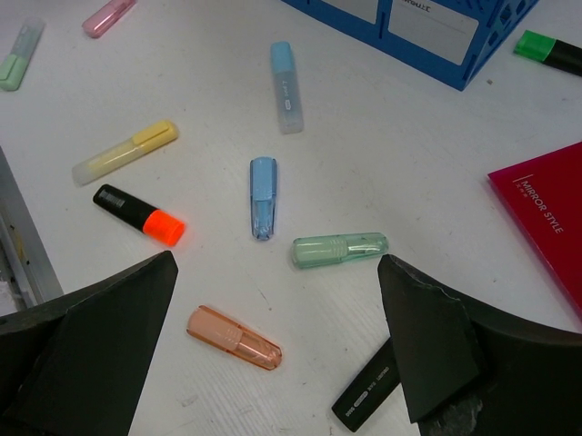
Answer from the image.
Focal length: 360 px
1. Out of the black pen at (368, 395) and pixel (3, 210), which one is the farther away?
Pixel (3, 210), by depth.
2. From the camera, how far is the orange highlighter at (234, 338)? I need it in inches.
Roughly 11.6 in from the viewpoint.
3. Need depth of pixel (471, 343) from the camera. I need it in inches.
Close to 3.0 in.
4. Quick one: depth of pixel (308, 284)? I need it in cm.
Depth: 31.7 cm.
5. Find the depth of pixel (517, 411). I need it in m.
It's roughly 0.064 m from the lens.
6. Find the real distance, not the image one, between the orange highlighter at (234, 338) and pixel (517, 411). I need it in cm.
Somewhere around 25.4 cm.
